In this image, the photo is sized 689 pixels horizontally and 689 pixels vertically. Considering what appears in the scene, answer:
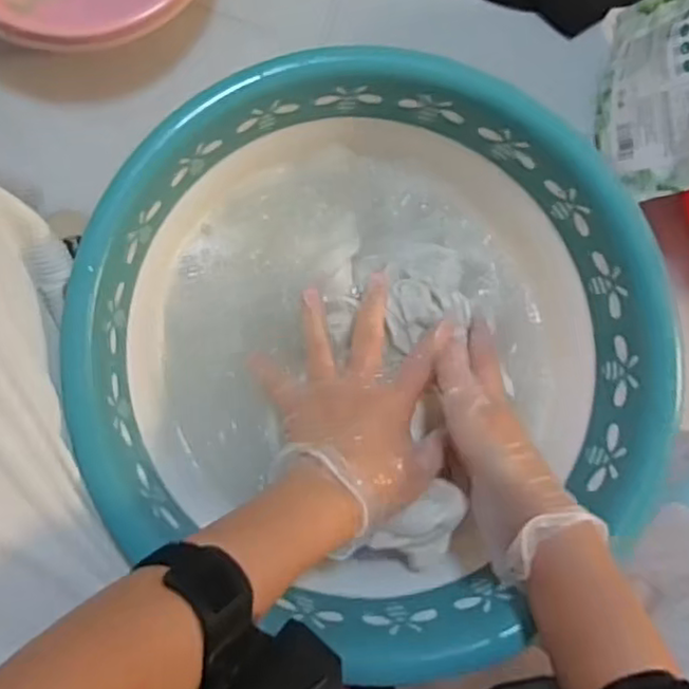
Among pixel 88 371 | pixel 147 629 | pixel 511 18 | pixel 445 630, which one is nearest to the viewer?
pixel 147 629

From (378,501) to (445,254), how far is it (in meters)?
0.194

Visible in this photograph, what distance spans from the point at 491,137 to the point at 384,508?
24.9cm

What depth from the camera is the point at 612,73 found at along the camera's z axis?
2.738ft

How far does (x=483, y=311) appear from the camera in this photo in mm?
537

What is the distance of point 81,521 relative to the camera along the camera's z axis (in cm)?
38.9

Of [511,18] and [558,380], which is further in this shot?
[511,18]

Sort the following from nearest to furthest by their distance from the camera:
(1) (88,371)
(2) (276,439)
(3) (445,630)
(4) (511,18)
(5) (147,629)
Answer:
(5) (147,629), (1) (88,371), (3) (445,630), (2) (276,439), (4) (511,18)

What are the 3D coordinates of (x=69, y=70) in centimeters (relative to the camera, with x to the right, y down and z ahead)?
(-36.7, -36.5, 85.3)

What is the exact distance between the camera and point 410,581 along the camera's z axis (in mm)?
487

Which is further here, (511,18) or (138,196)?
(511,18)

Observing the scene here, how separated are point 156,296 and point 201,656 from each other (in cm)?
25.3

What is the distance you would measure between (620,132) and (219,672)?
73.6cm

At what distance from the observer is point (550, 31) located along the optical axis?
0.830m

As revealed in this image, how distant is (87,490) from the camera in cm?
39.4

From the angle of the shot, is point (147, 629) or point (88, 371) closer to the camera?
point (147, 629)

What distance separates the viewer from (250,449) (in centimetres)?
50.0

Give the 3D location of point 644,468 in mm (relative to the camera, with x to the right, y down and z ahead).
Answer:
(177, 70, 458)

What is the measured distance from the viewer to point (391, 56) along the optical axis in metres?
0.434

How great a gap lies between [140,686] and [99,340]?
0.193 m

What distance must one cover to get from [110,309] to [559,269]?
320 mm

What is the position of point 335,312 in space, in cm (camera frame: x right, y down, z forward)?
(-0.9, -2.7, 51.6)

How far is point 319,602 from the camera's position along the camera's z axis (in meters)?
0.458
